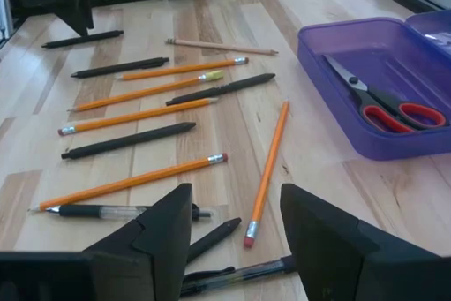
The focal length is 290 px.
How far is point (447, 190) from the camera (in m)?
0.235
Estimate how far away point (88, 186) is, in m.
0.271
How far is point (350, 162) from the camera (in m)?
0.264
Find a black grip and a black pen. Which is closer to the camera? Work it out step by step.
Black grip: pixel (69, 210), depth ≈ 24.4 cm
Black pen: pixel (259, 79), depth ≈ 36.2 cm
Depths: 24.4 < 36.2
Closer to the camera: black grip
